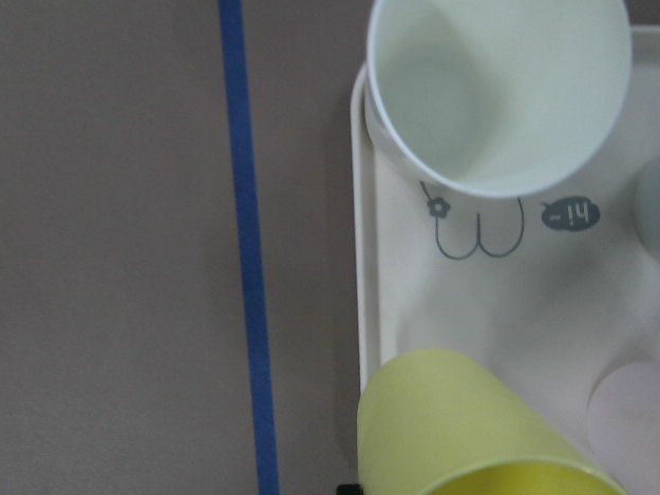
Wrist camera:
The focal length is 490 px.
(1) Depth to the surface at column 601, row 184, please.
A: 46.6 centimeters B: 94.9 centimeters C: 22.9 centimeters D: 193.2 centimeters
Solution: C
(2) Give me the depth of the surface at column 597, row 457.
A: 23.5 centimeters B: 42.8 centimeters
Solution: A
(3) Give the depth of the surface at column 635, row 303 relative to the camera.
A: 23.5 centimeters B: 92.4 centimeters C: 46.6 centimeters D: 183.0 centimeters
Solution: A
